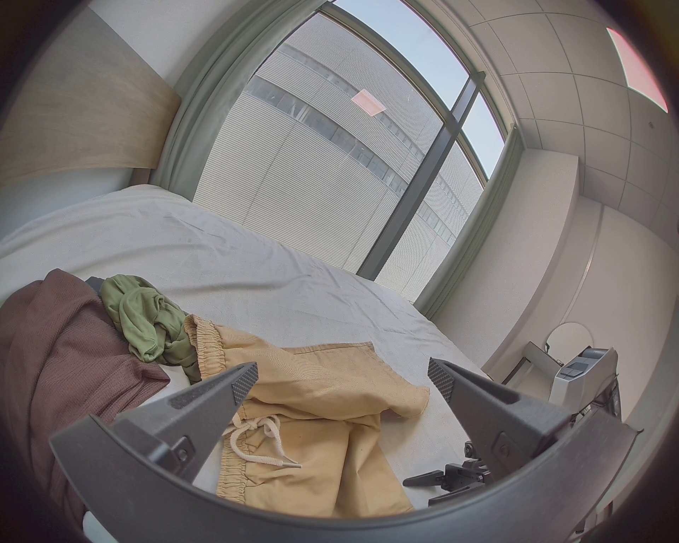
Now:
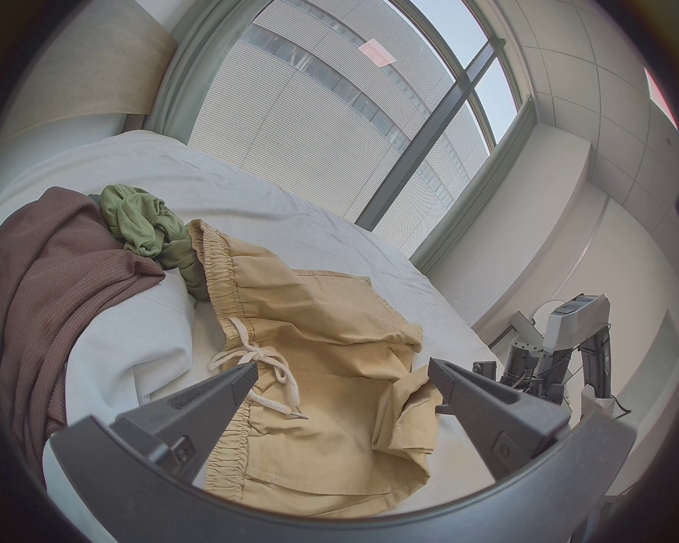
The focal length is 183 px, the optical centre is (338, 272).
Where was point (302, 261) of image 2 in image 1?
[302, 334]
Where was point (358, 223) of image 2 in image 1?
[360, 272]
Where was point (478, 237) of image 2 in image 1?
[482, 271]
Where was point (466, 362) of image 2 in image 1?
hidden
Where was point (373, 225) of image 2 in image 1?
[376, 272]
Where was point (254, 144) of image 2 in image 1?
[257, 199]
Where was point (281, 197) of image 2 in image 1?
[283, 256]
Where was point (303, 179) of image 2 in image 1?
[305, 232]
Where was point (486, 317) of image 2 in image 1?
[497, 354]
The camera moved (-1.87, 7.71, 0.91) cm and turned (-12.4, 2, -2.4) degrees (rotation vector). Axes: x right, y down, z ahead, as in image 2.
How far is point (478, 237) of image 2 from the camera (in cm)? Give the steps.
In image 1: (482, 271)
Lens distortion: too large to triangulate
Depth by eye: about 169.1 cm
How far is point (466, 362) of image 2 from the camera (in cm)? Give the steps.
In image 1: hidden, so can't triangulate
Depth by eye: about 47.6 cm
